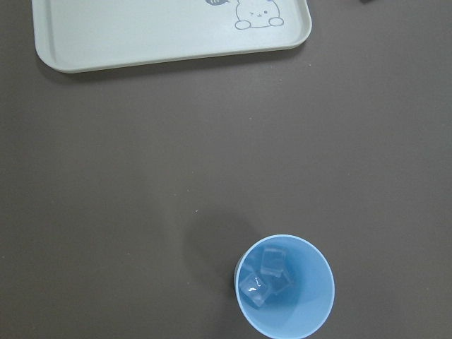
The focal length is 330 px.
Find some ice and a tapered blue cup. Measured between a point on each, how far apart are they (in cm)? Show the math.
Ice: pixel (272, 265), depth ≈ 32.3 cm
Tapered blue cup: pixel (283, 275), depth ≈ 31.9 cm
Offset in the image plane ≈ 1.4 cm
Depth offset = 32.3 - 31.9 = 0.4 cm
Distance = sqrt(offset in the image plane^2 + depth offset^2) = sqrt(1.4^2 + 0.4^2) = 1.5 cm
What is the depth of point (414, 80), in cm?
39.8
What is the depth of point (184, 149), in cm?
34.7
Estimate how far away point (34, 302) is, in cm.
29.9
